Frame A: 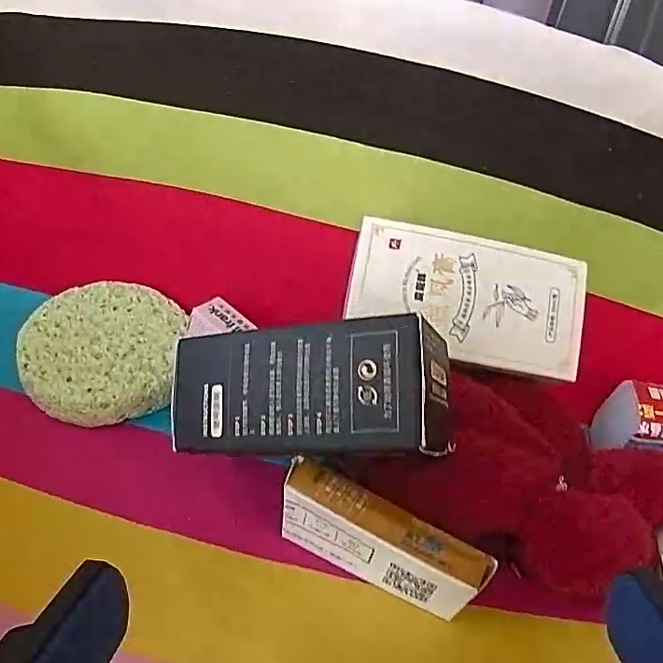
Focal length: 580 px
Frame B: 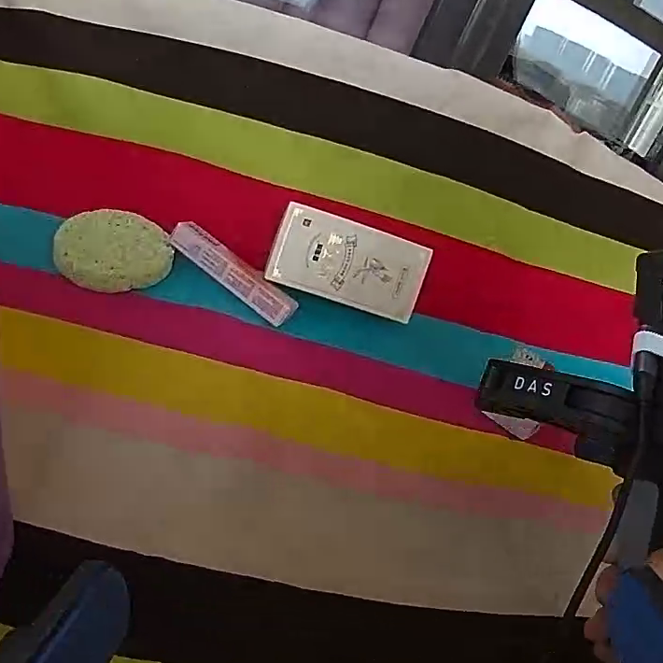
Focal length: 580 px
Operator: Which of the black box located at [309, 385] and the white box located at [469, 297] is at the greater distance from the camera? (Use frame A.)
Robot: white box
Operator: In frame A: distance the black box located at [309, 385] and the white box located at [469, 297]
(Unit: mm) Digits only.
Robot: 87
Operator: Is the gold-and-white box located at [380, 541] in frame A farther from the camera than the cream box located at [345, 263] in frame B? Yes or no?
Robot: No
